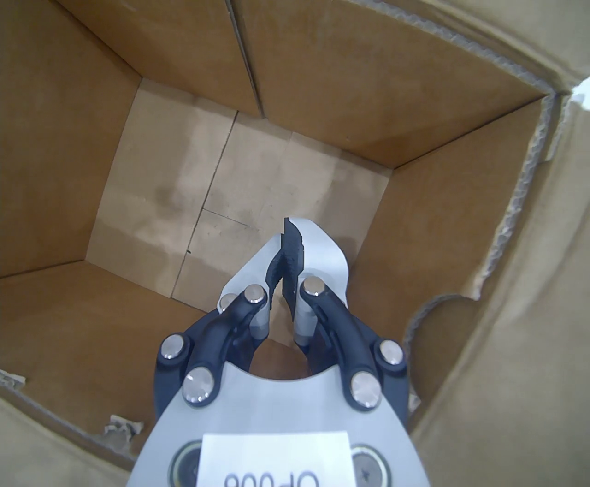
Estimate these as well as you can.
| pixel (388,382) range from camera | 63 mm |
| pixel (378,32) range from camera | 90 mm |
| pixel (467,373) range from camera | 83 mm |
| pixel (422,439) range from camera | 88 mm |
